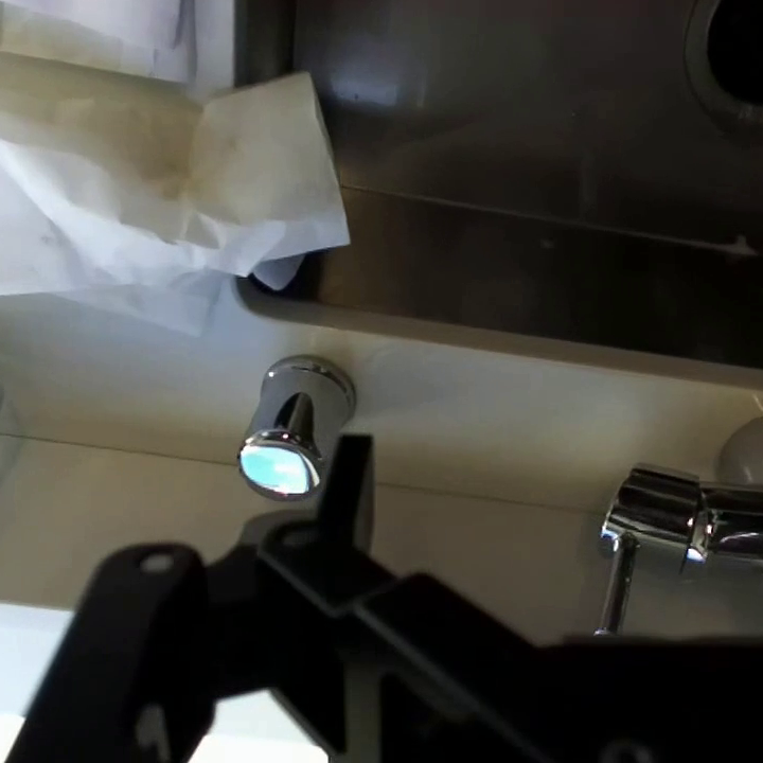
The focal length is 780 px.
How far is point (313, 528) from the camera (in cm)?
11.9
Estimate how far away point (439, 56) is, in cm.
46.0
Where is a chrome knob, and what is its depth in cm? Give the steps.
Location: (307, 398)
Endpoints: (273, 498), (321, 359)
Span in the image = √((321 − 273)² + (498 − 359)²) = 147 px
Actual span ≈ 7.1 cm
Distance from the camera = focal length × actual span / span in the image = 780 × 7.1 / 147 = 37.7 cm
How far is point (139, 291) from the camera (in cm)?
34.6
